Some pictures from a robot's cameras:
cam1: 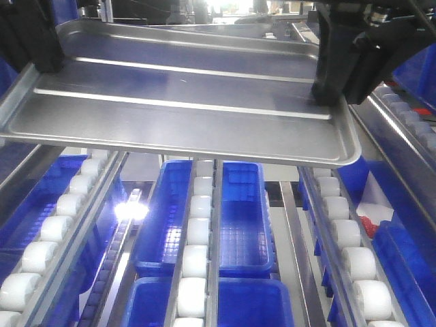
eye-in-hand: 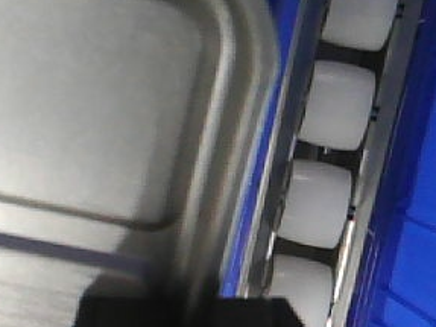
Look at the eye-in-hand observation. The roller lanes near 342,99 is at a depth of 28.0 centimeters.
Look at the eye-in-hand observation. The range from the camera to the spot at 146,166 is 11.9 centimeters.
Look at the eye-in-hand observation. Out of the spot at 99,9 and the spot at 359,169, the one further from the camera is the spot at 359,169.
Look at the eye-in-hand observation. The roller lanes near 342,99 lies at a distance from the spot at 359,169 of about 3.2 centimeters.
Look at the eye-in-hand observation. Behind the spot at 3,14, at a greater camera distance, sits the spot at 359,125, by 17.7 centimeters.
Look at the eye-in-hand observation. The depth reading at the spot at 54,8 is 11.2 centimeters.
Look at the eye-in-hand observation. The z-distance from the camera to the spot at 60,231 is 12.0 centimeters.
